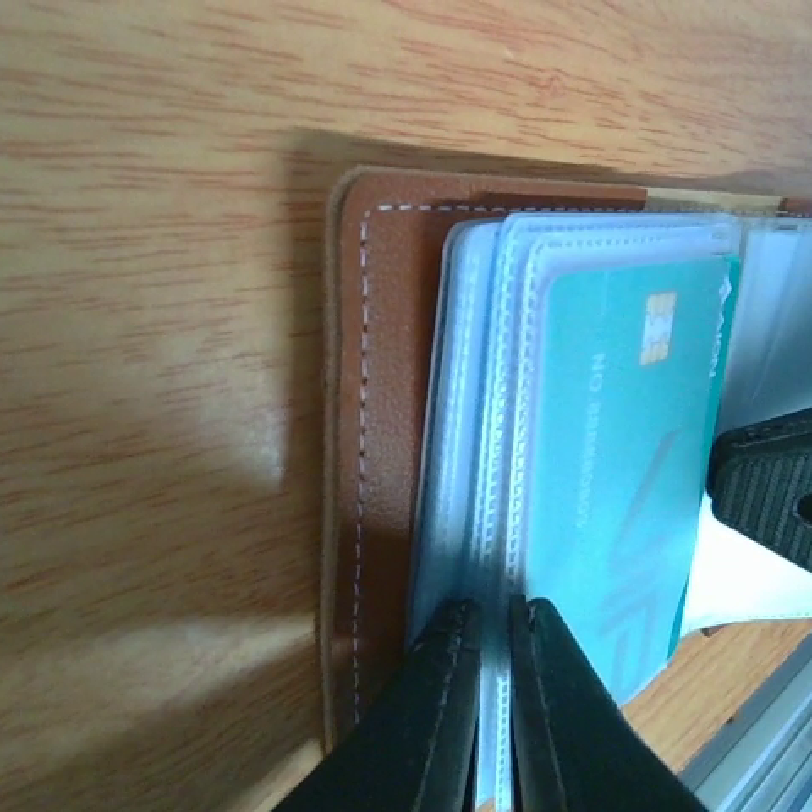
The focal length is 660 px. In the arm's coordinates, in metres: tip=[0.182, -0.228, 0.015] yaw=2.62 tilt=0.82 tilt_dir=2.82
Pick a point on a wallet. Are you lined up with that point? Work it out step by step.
Wallet: at (391, 219)
Going straight down, the gripper lands at: (494, 635)
Offset right in the picture ≈ -0.012 m
Offset up in the picture ≈ 0.058 m
Picture right, in the arm's axes = (cos(yaw), sin(yaw)) = (cos(2.62), sin(2.62)) = (-0.867, 0.498)
Picture up, in the arm's axes = (-sin(yaw), cos(yaw)) = (-0.498, -0.867)
Move = offset right × picture right + offset up × picture up = -0.012 × (-0.867, 0.498) + 0.058 × (-0.498, -0.867) = (-0.018, -0.056) m
Goal = tip + move = (0.182, -0.228) + (-0.018, -0.056) = (0.164, -0.284) m
Length of the move = √((-0.018)² + (-0.056)²) = 0.059 m
Lined up (within 0.02 m)? 0.059 ≥ 0.02, so no
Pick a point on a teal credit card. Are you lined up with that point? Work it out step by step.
Teal credit card: at (633, 337)
Going straight down, the gripper lands at: (494, 635)
Offset right in the picture ≈ 0.022 m
Offset up in the picture ≈ 0.042 m
Picture right, in the arm's axes = (cos(yaw), sin(yaw)) = (cos(2.62), sin(2.62)) = (-0.867, 0.498)
Picture up, in the arm's axes = (-sin(yaw), cos(yaw)) = (-0.498, -0.867)
Move = offset right × picture right + offset up × picture up = 0.022 × (-0.867, 0.498) + 0.042 × (-0.498, -0.867) = (-0.040, -0.025) m
Goal = tip + move = (0.182, -0.228) + (-0.040, -0.025) = (0.142, -0.253) m
Length of the move = √((-0.040)² + (-0.025)²) = 0.047 m
Lined up (within 0.02 m)? 0.047 ≥ 0.02, so no
